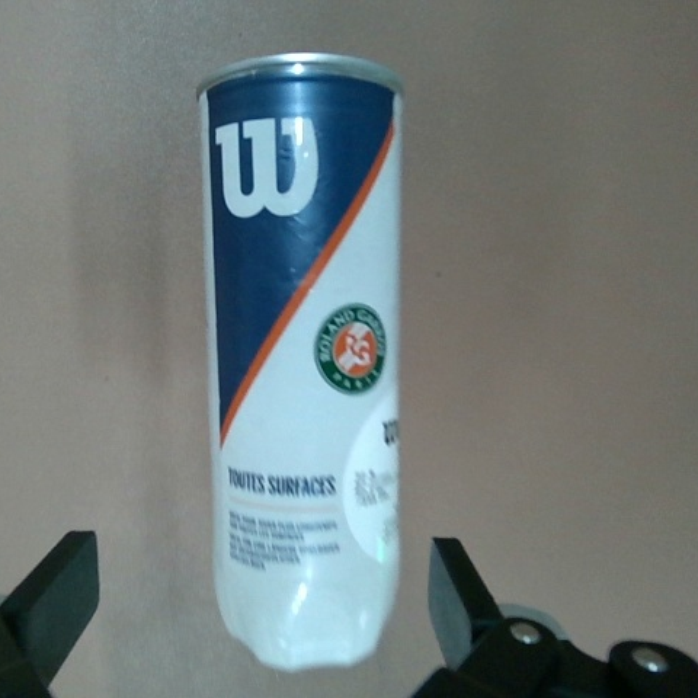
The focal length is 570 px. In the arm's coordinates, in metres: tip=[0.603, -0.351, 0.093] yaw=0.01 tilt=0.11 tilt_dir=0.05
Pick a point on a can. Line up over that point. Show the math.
Can: at (300, 127)
Spot straight below the gripper: (260, 527)
Gap right in the picture ~ 0.016 m
Gap up in the picture ~ 0.132 m
Picture right, in the arm's axes = (cos(yaw), sin(yaw)) = (cos(0.01), sin(0.01)) = (1.000, 0.010)
Picture up, in the arm's axes = (-sin(yaw), cos(yaw)) = (-0.010, 1.000)
Move = gap right * picture right + gap up * picture up = 0.016 * (1.000, 0.010) + 0.132 * (-0.010, 1.000) = (0.015, 0.132) m
Goal = tip + move = (0.603, -0.351) + (0.015, 0.132) = (0.618, -0.219) m
Distance to move = sqrt(0.015**2 + 0.132**2) = 0.133 m
Lined up already (within 0.02 m)? 0.133 >= 0.02, so no
